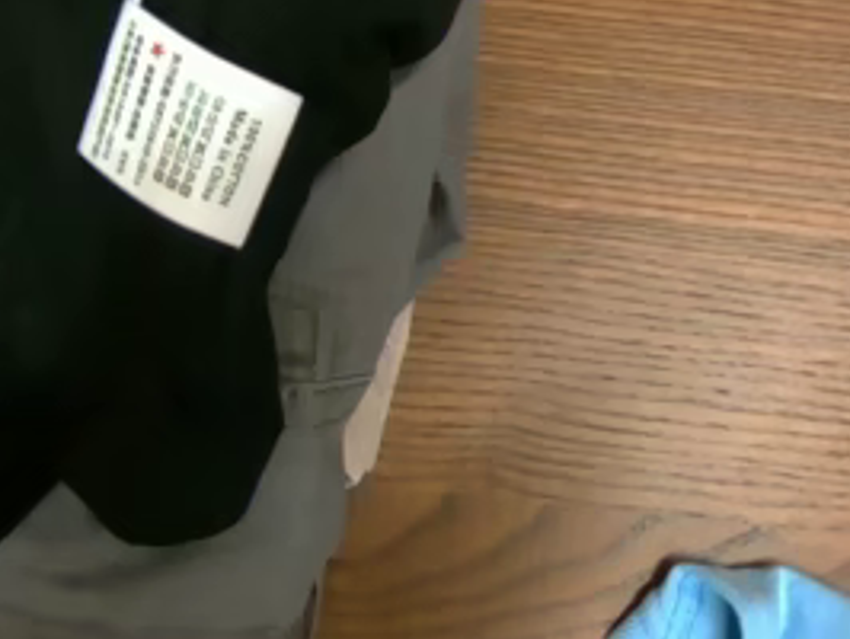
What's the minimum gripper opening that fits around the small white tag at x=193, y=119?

3.0 centimeters.

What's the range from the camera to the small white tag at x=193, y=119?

15.3 centimeters.

